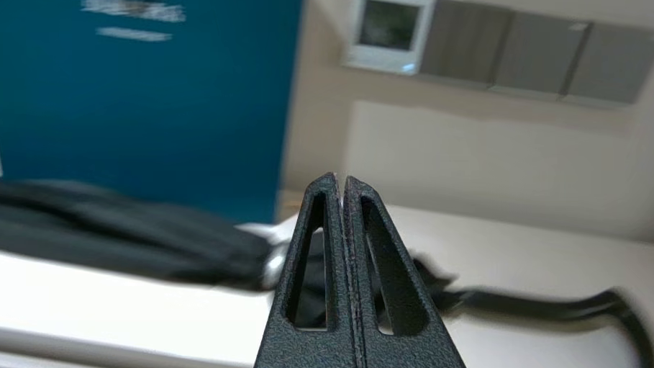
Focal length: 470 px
Looking at the spot at [100, 28] and the spot at [86, 184], the camera sits closer to the spot at [100, 28].
The segment joining the spot at [629, 132] and the spot at [189, 65] has a length of 51.4 centimeters.
The depth of the spot at [82, 173] is 50.3 centimeters.
Of the two, the spot at [189, 65] and the spot at [629, 132], the farther is the spot at [629, 132].
The straight-line distance between the spot at [100, 28] and the spot at [82, 173] is 16.2 centimeters.
Relative to the camera, the spot at [278, 178] sits at a depth of 51.4 centimeters.
The real-world distance between the spot at [278, 178] and the spot at [8, 173] is approximately 30.0 centimeters.
